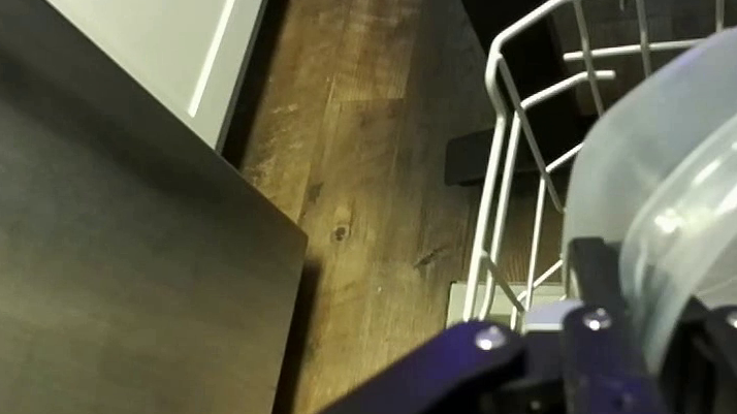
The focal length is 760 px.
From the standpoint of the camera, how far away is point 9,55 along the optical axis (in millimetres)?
732

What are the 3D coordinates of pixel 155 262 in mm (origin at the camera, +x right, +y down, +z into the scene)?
(-232, 62, 882)

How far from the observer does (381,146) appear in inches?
52.51

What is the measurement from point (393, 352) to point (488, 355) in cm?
103.1

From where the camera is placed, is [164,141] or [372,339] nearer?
[164,141]

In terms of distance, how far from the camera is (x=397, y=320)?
3.765 ft

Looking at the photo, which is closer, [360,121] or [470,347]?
[470,347]

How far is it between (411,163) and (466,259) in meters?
0.22

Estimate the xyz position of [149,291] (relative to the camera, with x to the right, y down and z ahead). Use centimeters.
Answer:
(-23.6, 9.3, 87.3)

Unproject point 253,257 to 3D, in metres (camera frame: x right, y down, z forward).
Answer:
(-0.153, 0.069, 1.061)

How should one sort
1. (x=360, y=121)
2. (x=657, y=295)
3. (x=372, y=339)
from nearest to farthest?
(x=657, y=295)
(x=372, y=339)
(x=360, y=121)

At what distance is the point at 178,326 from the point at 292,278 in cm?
26.0

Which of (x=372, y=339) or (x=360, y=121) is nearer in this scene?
(x=372, y=339)

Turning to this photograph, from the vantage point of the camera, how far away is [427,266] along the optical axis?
1172 millimetres

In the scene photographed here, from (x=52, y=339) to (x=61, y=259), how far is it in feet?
0.24

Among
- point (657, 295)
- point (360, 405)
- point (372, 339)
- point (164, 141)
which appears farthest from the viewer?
point (372, 339)

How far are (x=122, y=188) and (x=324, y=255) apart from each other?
46.8 centimetres

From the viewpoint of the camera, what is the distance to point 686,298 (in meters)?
0.12

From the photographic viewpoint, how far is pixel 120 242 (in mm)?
839

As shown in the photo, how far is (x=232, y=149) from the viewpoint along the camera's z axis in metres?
1.48

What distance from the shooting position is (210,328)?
96.2 cm

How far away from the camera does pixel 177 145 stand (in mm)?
930

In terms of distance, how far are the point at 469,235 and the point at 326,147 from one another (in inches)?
13.77
